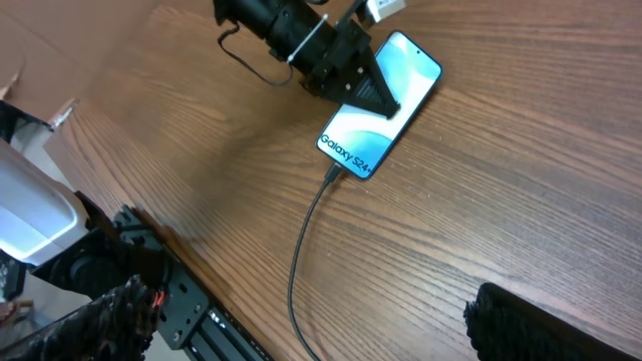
What distance separates point (547, 124) from the camera?
About 0.325 meters.
From the camera, how far is point (395, 182)?
About 0.366 meters from the camera.
At what distance from the camera does point (152, 149) appear?
It's 0.565 meters away.
